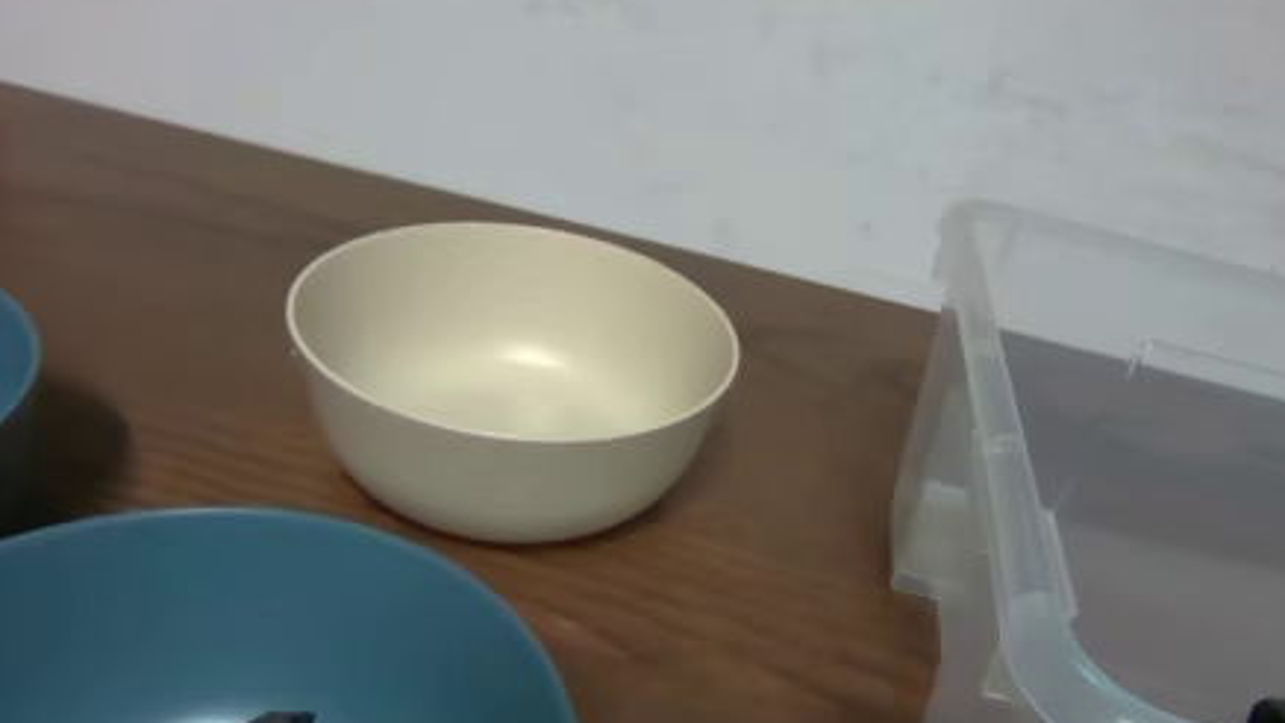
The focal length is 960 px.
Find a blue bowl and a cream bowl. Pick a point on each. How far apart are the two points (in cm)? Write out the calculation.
Blue bowl: pixel (42, 665), depth ≈ 24.1 cm
Cream bowl: pixel (521, 360), depth ≈ 43.9 cm
Offset in the image plane ≈ 11.7 cm
Depth offset = 43.9 − 24.1 = 19.8 cm
Distance = √(offset in the image plane² + depth offset²) = √(11.7² + 19.8²) = 23.0 cm
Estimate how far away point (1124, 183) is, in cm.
55.8
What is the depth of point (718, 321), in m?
0.39
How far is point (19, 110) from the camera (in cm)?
57.1
